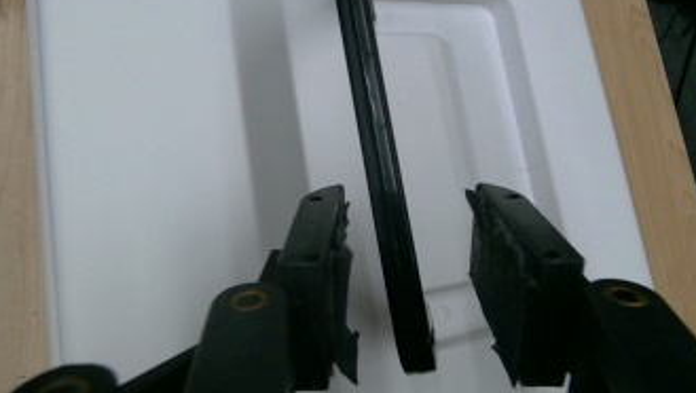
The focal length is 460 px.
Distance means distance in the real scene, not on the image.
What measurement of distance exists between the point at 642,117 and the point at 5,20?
42.5 cm

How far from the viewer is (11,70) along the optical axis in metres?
0.243

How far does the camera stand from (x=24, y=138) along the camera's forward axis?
0.786 ft

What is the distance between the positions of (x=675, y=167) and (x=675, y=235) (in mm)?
55

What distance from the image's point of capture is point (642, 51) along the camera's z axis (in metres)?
0.362

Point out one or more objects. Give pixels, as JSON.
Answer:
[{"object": "black handle", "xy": [379, 148]}]

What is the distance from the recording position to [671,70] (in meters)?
1.163

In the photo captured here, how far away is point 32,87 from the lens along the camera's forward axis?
24.5 cm

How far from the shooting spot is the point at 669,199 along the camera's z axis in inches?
13.51

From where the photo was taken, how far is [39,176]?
239 mm

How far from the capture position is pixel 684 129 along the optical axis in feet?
3.779

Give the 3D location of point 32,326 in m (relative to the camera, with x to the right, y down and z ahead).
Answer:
(-0.150, 0.062, 0.227)

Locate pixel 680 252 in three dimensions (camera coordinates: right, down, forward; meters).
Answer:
(0.254, 0.043, 0.338)
